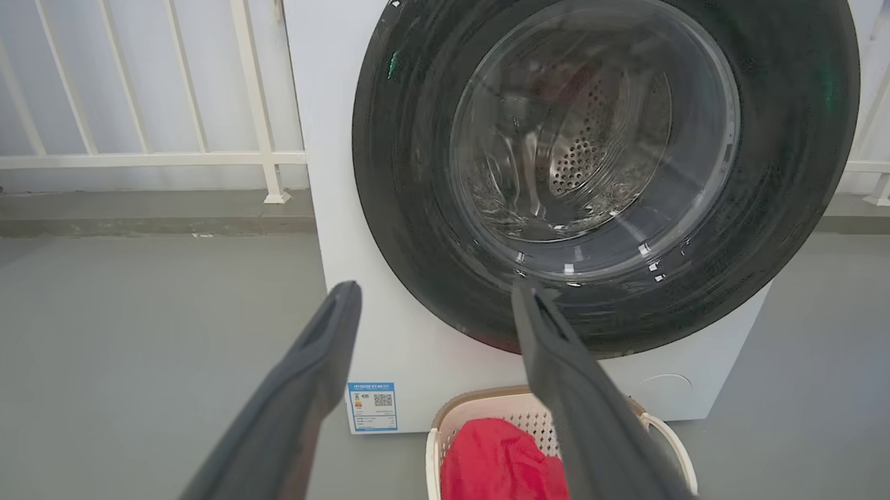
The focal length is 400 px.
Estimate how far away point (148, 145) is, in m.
1.12
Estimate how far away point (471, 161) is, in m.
0.43
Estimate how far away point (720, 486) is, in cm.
53.1
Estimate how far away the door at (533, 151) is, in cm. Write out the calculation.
Physical size ~ 45.8 cm
Opposite edges: (352, 151), (849, 151)
Apparent size = 849 - 352 = 497 px
Distance from the camera = focal length * physical size / apparent size = 400 * 45.8 / 497 = 36.9 cm
